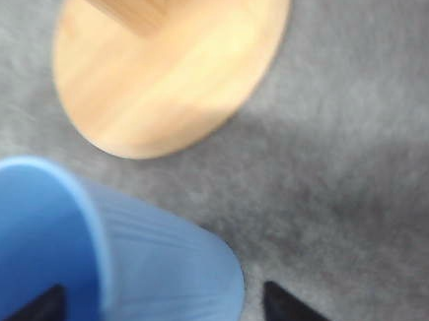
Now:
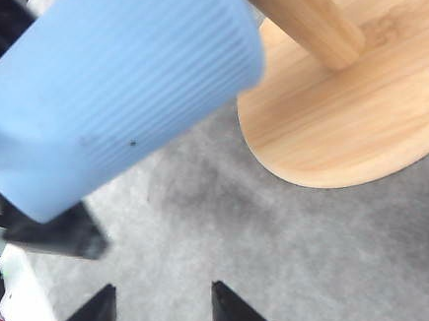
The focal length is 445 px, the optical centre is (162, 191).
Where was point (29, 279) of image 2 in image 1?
out of view
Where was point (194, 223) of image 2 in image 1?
hidden
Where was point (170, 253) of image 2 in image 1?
hidden
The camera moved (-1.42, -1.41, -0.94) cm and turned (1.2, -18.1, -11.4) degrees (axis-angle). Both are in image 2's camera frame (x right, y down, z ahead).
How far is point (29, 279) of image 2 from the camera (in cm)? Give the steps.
Same point in image 1: out of view, so can't triangulate
Depth ≈ 47.3 cm
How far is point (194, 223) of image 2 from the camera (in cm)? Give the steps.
Same point in image 1: hidden, so can't triangulate
Depth ≈ 30.9 cm
